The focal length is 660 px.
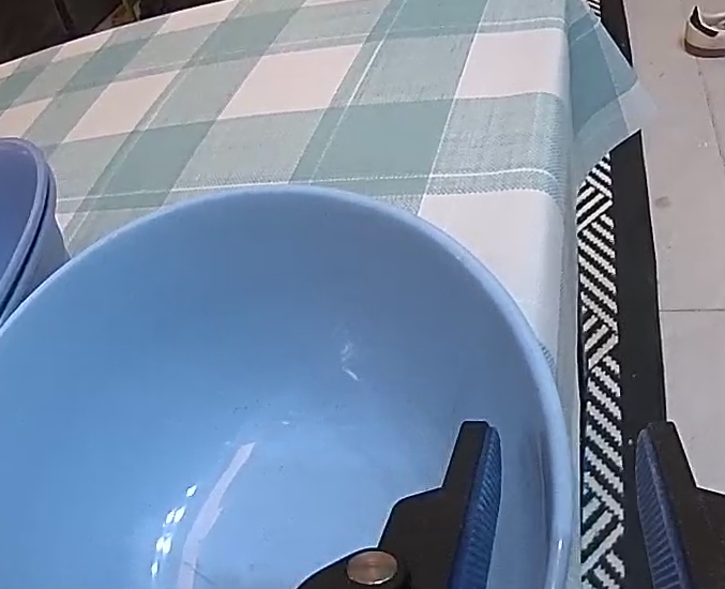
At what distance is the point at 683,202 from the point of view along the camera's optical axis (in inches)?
37.71

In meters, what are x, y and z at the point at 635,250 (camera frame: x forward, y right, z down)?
(0.907, 0.400, -0.066)

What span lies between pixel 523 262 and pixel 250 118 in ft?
0.785

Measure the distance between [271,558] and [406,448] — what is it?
58 mm

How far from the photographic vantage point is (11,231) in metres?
0.312

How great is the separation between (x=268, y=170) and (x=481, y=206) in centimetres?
14.0

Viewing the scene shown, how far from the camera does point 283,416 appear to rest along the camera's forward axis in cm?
22.7

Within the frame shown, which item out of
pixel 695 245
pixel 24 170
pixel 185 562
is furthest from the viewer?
pixel 695 245

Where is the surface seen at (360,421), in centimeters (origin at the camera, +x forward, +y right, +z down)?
(21.6, -0.2, 4.2)

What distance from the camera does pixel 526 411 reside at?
14.7cm

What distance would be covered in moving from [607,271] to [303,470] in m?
0.778

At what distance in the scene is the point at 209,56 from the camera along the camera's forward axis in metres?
0.534

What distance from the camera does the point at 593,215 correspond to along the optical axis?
3.178 ft

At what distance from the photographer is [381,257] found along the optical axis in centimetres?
19.2

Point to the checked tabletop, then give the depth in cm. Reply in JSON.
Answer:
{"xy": [278, 56], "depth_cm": 49.3}

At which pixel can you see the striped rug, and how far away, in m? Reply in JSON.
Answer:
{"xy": [610, 356], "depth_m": 0.808}

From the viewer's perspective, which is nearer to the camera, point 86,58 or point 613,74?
point 613,74

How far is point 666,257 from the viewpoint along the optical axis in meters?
0.897

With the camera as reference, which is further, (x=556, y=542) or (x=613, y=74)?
(x=613, y=74)
